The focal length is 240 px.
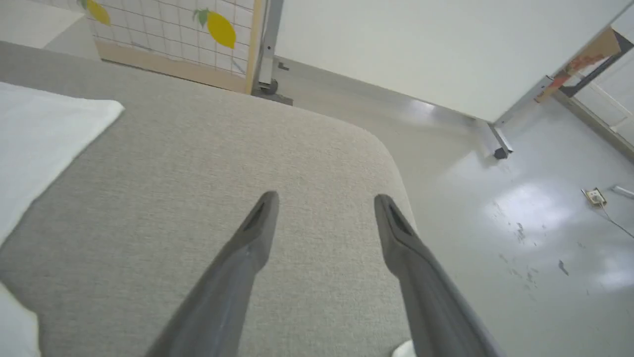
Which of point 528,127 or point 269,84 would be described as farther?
point 528,127

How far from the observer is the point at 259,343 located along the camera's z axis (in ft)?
0.606

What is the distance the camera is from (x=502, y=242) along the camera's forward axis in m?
0.832

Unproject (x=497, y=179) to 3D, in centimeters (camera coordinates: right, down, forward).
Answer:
(78.2, 0.6, 102.7)

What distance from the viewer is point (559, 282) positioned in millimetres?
800

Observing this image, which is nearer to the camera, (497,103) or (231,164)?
(231,164)

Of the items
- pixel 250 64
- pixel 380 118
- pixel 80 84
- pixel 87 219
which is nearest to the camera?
pixel 87 219

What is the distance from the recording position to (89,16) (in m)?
0.634

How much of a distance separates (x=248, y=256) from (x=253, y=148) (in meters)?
0.222

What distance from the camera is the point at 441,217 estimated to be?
0.817m

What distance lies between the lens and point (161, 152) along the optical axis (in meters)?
0.239

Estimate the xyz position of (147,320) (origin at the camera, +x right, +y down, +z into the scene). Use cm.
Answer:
(-12.0, 10.1, 16.7)

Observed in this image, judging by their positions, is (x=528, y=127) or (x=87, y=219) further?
(x=528, y=127)

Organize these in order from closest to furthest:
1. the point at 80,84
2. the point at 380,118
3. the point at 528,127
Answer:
the point at 80,84
the point at 380,118
the point at 528,127

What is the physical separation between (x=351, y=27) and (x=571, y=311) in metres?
1.184

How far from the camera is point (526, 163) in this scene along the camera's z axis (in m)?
1.176

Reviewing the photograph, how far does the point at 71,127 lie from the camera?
0.215m

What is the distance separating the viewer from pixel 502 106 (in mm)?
1092

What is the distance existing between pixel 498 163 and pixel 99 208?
1.367m

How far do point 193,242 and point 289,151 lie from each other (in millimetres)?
148

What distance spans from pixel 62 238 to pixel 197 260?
0.323 feet

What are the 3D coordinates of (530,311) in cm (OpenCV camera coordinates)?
(64.9, 40.3, 70.3)

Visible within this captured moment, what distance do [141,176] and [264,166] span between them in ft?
0.382
